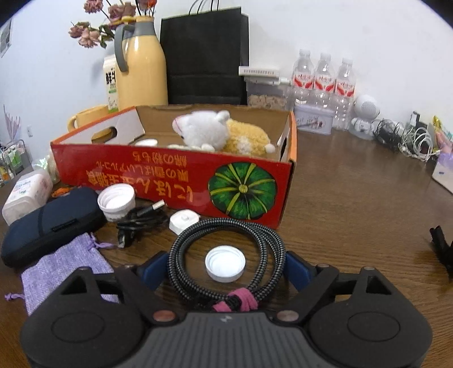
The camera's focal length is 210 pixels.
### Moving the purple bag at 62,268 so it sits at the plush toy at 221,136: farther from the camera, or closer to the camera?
farther

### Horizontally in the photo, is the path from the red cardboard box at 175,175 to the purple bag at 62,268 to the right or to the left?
left

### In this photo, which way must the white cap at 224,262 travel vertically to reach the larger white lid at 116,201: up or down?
up

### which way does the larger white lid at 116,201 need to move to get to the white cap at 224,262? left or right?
right

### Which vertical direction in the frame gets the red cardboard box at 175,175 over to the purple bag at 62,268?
down

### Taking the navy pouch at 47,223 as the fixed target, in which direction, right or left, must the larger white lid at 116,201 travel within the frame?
left

